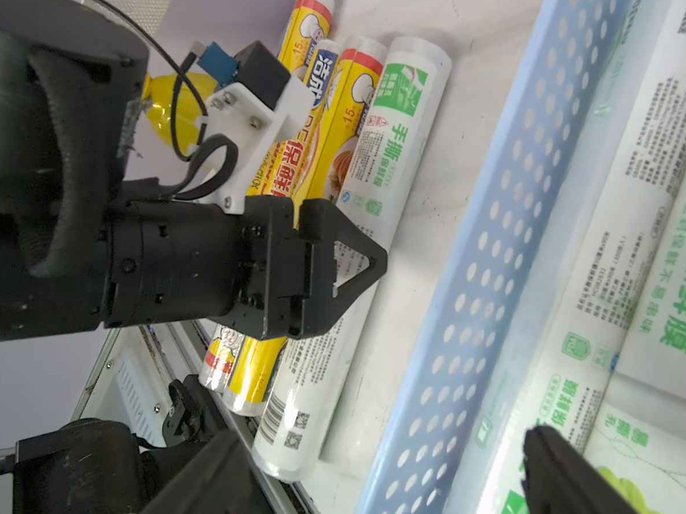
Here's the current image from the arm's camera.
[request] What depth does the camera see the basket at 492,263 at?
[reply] 194 millimetres
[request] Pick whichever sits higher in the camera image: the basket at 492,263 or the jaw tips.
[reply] the basket at 492,263
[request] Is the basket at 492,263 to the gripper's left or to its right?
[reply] right
